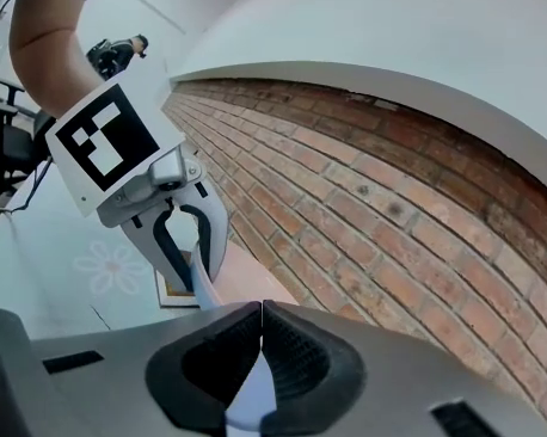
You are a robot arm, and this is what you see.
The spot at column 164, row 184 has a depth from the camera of 12.8 centimetres.
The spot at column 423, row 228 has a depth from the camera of 34.5 centimetres.
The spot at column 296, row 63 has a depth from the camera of 49.2 centimetres.
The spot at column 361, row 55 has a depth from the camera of 34.3 centimetres.
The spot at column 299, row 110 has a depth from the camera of 62.3 centimetres.
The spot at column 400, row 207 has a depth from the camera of 38.1 centimetres.
